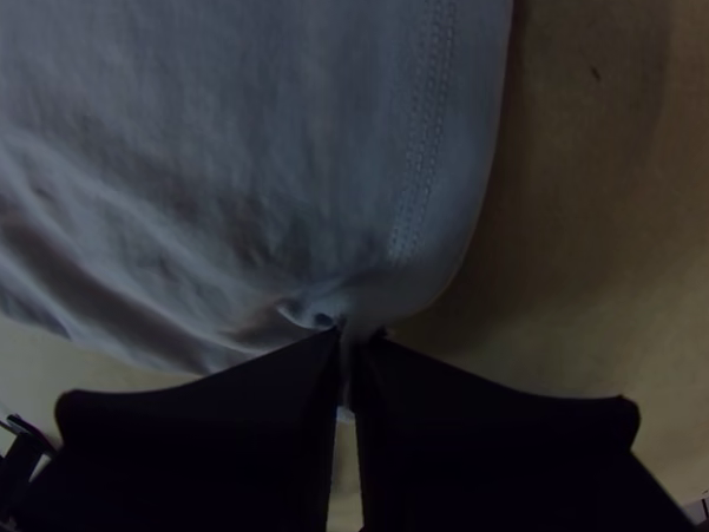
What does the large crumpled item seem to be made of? Woven or knitted fabric
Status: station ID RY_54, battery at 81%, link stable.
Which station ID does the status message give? The station ID given is RY_54.
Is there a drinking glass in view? No, there isn't.
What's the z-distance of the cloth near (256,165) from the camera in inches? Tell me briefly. Roughly 3.3in.
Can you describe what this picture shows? A dim close-up shows two dark gripper fingers at the edge of a rumpled piece of stitched material lying on a plain tan surface.
